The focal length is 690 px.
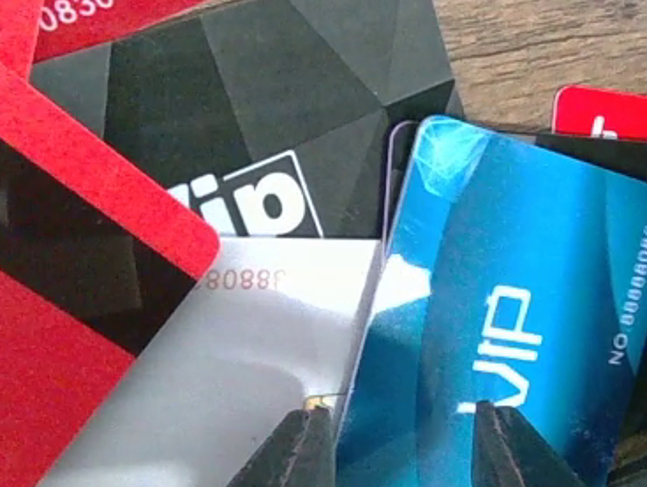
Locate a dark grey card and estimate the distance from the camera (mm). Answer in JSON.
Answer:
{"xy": [270, 85], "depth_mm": 90}

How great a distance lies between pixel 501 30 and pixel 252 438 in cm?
7.0

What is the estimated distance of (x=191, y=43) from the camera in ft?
0.279

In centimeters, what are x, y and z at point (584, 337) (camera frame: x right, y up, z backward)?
(4.3, -1.6, -11.2)

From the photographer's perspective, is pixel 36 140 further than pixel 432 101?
No

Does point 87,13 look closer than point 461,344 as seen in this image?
Yes

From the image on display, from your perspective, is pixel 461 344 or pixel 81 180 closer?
pixel 81 180

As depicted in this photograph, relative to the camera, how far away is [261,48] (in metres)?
0.088

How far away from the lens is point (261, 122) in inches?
3.55

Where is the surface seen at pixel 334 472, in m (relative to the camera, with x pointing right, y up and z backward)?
(0.002, -0.032, -0.100)

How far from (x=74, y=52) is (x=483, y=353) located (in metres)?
0.070

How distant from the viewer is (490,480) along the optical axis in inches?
3.09

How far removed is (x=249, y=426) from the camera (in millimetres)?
96

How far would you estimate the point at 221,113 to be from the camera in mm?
88

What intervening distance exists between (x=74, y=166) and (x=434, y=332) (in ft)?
0.176

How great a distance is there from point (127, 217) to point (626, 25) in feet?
0.286

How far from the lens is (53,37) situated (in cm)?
7.9

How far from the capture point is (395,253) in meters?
0.098
